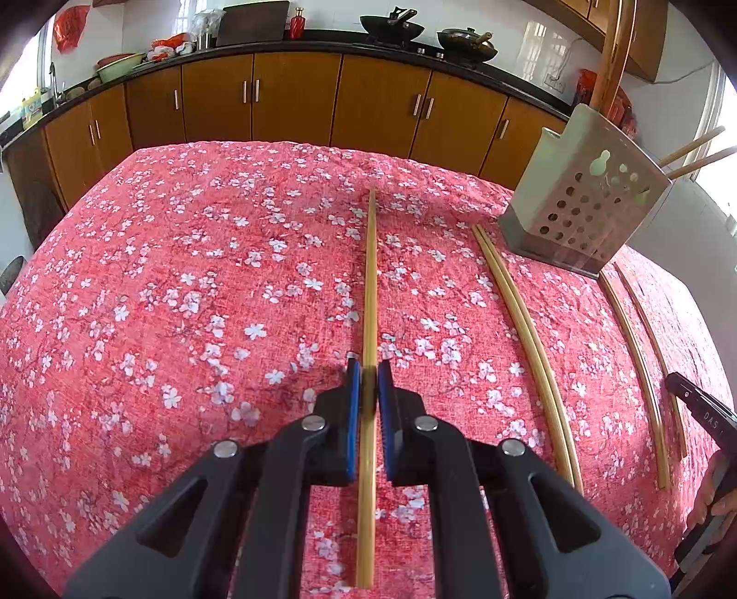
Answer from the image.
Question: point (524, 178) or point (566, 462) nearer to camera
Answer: Point (566, 462).

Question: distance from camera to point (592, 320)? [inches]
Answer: 7.5 in.

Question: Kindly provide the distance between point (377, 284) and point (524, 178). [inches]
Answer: 6.8 in.

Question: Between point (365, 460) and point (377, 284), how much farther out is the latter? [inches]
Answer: 2.6 in.

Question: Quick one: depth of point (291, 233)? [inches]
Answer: 7.4 in.

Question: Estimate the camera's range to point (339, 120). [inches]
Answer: 42.9 in.

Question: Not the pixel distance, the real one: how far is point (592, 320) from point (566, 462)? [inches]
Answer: 5.5 in.

